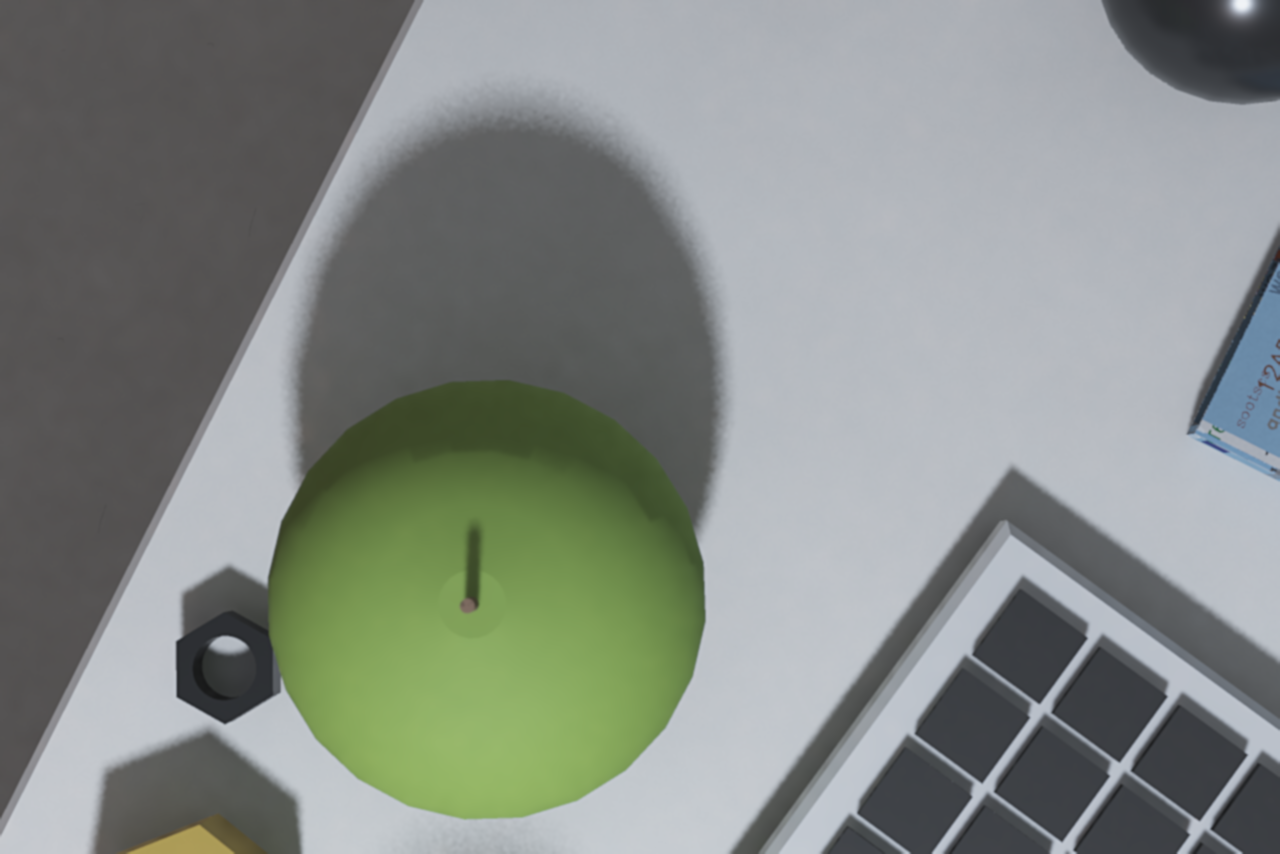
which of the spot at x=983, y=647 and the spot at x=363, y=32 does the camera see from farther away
the spot at x=363, y=32
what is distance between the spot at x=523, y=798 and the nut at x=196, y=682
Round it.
about 8 cm
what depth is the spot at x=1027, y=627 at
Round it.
about 48 cm
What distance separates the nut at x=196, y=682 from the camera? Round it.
about 49 cm
